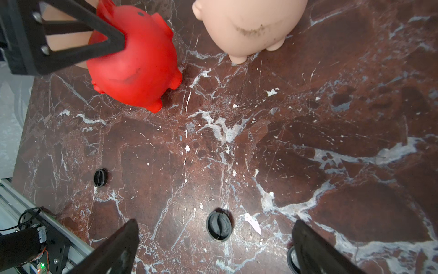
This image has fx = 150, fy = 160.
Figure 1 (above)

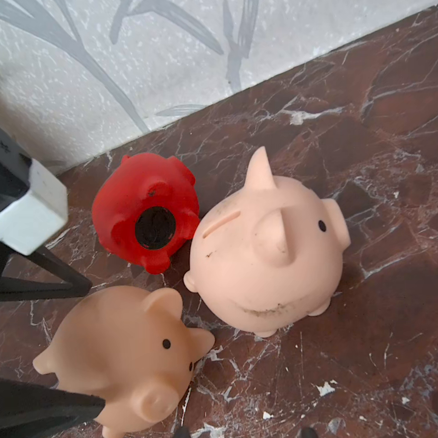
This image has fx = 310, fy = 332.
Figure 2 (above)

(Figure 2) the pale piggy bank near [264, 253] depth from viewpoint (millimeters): 183
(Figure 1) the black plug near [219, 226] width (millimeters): 35
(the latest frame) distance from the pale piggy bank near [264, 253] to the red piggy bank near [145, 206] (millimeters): 170
